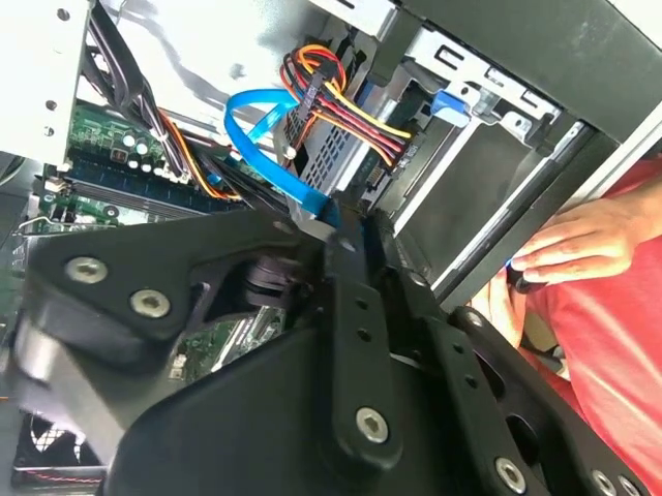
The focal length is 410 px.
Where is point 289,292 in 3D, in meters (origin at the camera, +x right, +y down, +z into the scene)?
(-0.012, 0.014, 0.117)

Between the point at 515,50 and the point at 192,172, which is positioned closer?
the point at 515,50

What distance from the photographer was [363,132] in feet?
0.59

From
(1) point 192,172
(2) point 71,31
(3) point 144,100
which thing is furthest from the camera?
(1) point 192,172

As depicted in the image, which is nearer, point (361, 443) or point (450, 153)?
point (361, 443)

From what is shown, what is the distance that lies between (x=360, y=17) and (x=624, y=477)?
5.70 inches

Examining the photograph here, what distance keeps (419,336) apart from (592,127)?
0.15 m

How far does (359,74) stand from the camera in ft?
0.72

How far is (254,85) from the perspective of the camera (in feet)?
1.02

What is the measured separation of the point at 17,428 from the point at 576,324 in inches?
28.39

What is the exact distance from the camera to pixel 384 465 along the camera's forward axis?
0.06 m

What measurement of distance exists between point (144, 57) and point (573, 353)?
2.321ft

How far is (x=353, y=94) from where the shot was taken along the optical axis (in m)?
0.22

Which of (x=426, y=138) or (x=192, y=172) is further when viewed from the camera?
(x=192, y=172)

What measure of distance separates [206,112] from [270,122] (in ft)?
0.28

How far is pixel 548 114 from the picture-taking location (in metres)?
0.18

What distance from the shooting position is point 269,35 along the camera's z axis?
0.954 feet

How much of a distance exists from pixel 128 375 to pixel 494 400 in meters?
0.07

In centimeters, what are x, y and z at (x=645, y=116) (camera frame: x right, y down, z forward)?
(14.5, -5.9, 18.5)

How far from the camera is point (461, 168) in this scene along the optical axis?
268 millimetres

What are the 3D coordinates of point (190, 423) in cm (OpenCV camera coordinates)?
(-2.1, 2.7, 6.1)

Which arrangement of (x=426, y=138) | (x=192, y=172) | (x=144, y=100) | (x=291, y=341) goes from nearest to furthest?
(x=291, y=341) → (x=426, y=138) → (x=144, y=100) → (x=192, y=172)

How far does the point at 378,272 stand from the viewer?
135 millimetres
